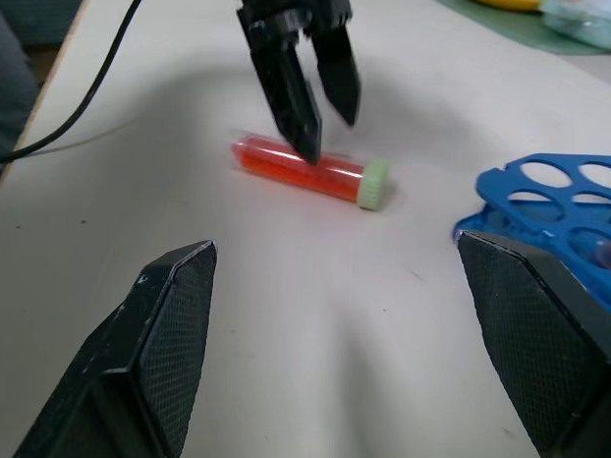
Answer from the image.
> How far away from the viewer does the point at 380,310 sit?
It's roughly 20.2 centimetres from the lens.
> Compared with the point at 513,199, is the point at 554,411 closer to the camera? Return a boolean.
True
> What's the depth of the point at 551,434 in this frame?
Roughly 6.7 centimetres from the viewpoint.
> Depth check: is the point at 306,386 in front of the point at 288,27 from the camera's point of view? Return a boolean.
True
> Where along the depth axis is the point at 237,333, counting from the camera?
The depth is 18.6 centimetres.
